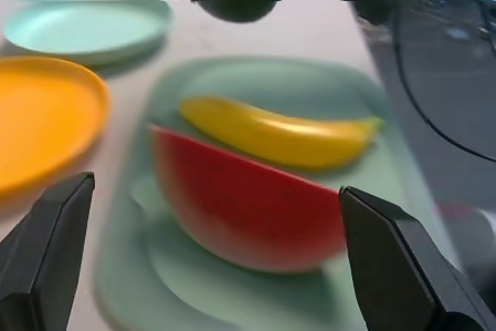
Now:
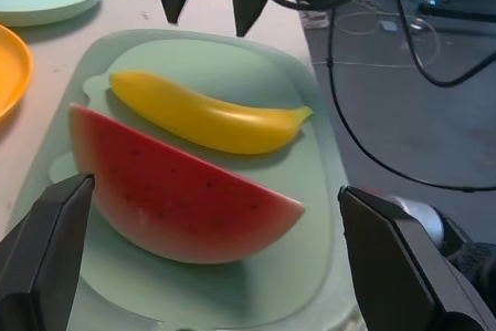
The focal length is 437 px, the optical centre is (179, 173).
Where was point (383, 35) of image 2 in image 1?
[453, 44]
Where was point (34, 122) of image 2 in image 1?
[114, 149]
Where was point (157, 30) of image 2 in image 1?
[221, 56]
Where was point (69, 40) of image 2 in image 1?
[139, 73]
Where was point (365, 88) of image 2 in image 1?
[437, 98]
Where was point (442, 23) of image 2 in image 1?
out of view
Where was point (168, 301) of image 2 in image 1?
[252, 309]
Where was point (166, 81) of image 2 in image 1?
[234, 102]
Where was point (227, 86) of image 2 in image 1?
[293, 104]
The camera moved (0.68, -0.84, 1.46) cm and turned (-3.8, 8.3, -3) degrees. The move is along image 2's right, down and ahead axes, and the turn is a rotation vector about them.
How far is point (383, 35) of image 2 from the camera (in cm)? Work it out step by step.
In image 1: (453, 44)
Lens distortion: small
Without the rotation = (453, 44) rotated by (3.8, -8.3, 3) degrees = (383, 35)
Disparity in x = 383 - 383 = 0 px, too small to triangulate
Depth ~ 231.0 cm
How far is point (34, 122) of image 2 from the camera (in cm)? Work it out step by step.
In image 1: (114, 149)
Lens distortion: small
Without the rotation = (114, 149) rotated by (3.8, -8.3, 3) degrees = (49, 113)
Disparity in x = 49 - 34 = 15 px
Pixels from centre = 49 - 179 = -130 px
Depth = (focal length * move right - pixels from centre * move ahead) / disparity = (437 * 0.68 - (-130) * 1.46) / 15 = (297.16 - (-189.8)) / 15 = 486.96 / 15 = 32.5 cm
